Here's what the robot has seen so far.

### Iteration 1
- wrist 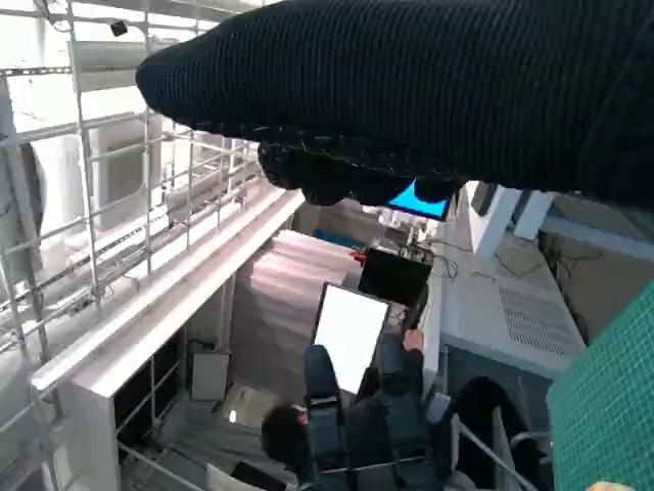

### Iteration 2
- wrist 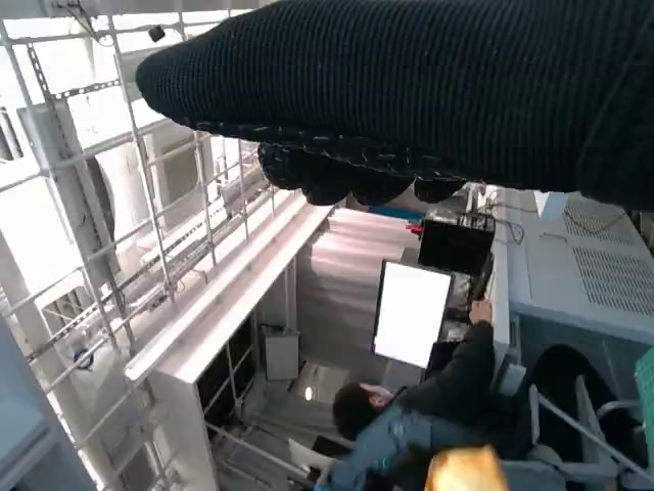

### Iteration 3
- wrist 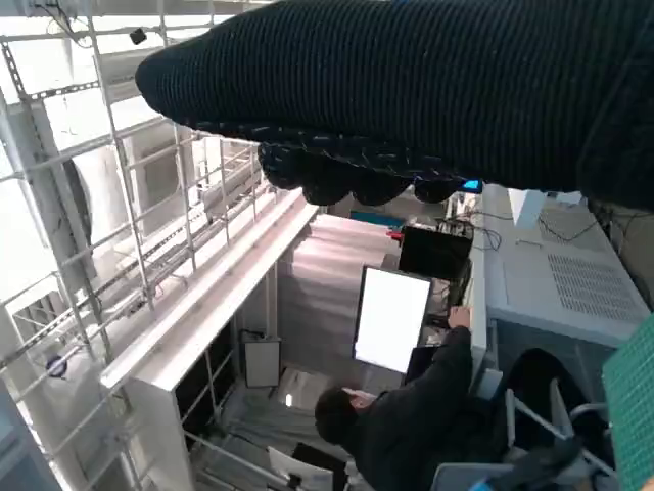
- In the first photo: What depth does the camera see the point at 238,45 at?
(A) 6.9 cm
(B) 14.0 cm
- A
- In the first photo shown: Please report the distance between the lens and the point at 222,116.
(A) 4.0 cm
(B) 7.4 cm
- B
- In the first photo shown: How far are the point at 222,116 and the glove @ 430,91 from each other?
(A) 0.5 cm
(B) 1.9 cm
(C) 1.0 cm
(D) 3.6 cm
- D
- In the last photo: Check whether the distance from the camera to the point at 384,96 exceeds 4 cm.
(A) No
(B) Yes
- B
